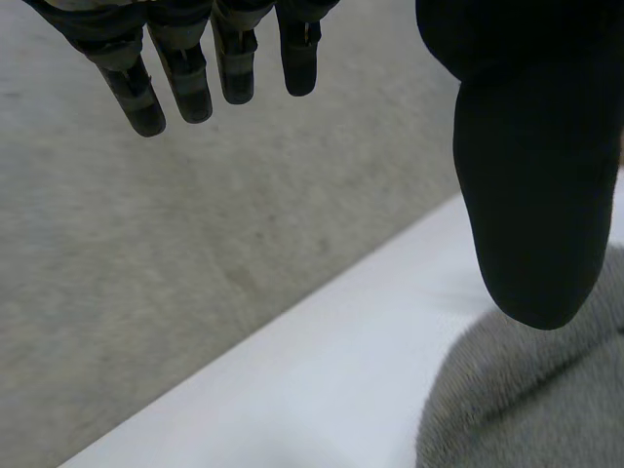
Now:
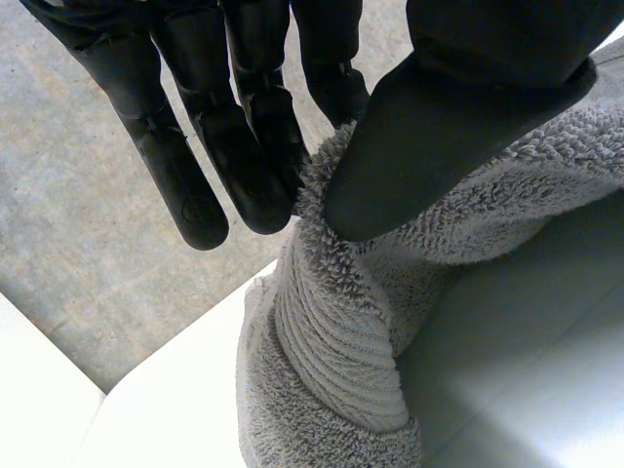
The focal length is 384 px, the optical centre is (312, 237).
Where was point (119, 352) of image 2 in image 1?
out of view
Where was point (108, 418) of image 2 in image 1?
out of view
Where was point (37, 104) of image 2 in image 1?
out of view
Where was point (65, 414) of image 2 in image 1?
out of view
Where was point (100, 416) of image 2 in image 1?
out of view
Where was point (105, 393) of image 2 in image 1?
out of view
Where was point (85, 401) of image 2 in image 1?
out of view
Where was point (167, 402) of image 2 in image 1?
out of view
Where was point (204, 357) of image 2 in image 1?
out of view
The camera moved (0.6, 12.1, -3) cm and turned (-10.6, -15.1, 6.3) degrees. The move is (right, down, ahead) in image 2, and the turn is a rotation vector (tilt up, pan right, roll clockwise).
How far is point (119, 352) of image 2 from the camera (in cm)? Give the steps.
Same point in image 1: out of view, so can't triangulate
Depth ≈ 66.5 cm
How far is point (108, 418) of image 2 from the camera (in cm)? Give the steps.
Same point in image 1: out of view, so can't triangulate
Depth ≈ 54.4 cm
